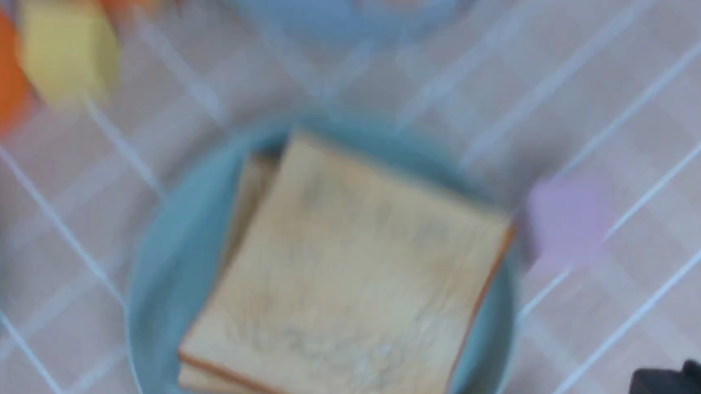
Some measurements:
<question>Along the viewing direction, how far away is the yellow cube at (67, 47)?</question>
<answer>36.4 cm.</answer>
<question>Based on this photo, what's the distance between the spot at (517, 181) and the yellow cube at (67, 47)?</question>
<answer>22.6 cm.</answer>
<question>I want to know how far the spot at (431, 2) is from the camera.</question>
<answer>39.5 cm.</answer>
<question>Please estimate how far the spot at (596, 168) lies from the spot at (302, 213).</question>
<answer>15.7 cm.</answer>
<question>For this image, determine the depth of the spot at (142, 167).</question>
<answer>37.3 cm.</answer>
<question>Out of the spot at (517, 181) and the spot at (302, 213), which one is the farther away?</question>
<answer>The spot at (517, 181).</answer>
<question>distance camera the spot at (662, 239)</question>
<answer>36.0 cm.</answer>
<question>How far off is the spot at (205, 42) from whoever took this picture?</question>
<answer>39.2 cm.</answer>
